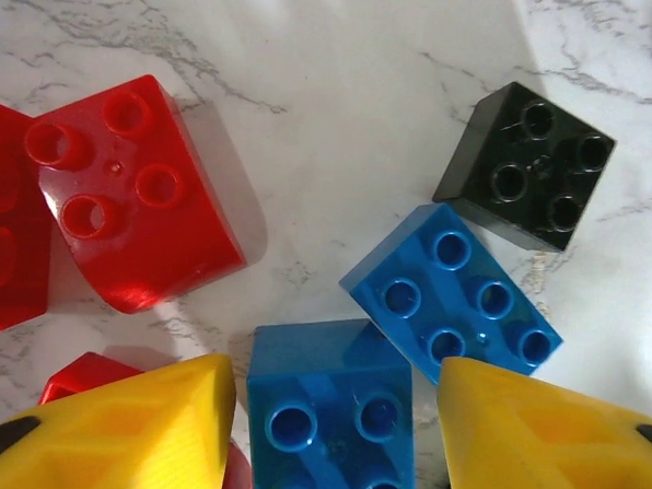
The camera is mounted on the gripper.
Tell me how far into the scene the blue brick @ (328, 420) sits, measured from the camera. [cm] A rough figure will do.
8
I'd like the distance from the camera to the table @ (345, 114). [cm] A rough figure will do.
12
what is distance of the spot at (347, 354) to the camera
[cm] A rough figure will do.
9
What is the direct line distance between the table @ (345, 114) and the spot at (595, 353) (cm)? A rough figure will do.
10
